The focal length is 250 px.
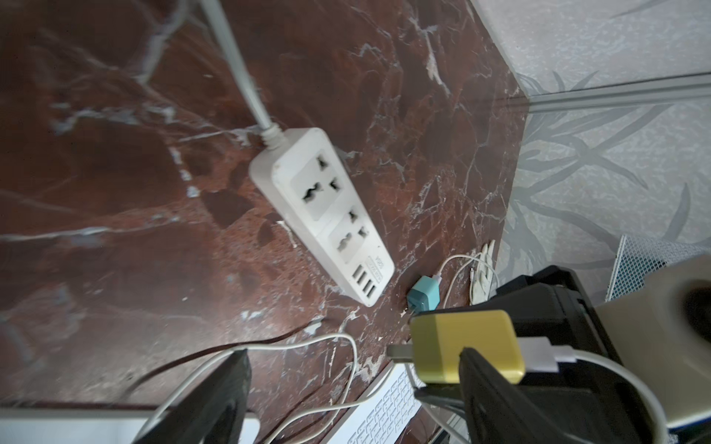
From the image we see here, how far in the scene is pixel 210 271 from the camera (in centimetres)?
16.1

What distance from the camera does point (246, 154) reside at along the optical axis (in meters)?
0.164

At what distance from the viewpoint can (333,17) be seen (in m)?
0.190

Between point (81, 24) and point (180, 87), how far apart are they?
0.038 metres

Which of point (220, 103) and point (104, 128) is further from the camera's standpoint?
point (220, 103)

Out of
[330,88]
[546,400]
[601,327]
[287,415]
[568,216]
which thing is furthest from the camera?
[568,216]

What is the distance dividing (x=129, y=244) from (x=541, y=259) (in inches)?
31.21

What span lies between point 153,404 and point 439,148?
0.357 metres

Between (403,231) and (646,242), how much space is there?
51.2 centimetres

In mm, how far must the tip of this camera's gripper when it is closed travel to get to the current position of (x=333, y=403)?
226

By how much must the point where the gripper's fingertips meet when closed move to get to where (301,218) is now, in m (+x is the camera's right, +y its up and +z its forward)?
(-0.035, 0.052, 0.070)

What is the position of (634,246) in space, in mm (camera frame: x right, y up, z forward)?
(524, -44, 464)

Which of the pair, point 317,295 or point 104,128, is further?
point 317,295

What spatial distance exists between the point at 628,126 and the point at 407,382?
68.6 cm

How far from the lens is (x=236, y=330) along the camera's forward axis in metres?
0.181

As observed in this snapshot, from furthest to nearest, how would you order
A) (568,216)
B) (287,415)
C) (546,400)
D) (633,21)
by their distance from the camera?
(568,216) > (633,21) > (287,415) > (546,400)

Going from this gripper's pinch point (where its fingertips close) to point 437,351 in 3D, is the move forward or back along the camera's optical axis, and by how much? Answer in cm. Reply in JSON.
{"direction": "forward", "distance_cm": 1.8}

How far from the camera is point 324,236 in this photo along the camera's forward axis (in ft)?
0.598

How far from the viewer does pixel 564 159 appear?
61.4cm

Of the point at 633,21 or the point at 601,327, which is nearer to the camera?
the point at 601,327

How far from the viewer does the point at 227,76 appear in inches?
5.84

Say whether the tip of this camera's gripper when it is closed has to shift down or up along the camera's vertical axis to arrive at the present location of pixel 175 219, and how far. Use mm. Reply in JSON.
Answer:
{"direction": "up", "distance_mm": 51}

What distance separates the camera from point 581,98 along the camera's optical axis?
1.890ft

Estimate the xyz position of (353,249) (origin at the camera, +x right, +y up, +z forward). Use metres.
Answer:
(0.000, -0.023, 0.207)

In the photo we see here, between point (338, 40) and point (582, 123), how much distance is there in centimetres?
68.6

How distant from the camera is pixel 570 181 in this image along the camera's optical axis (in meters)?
0.605

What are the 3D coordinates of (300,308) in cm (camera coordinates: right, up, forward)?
(-4.7, -7.1, 21.8)
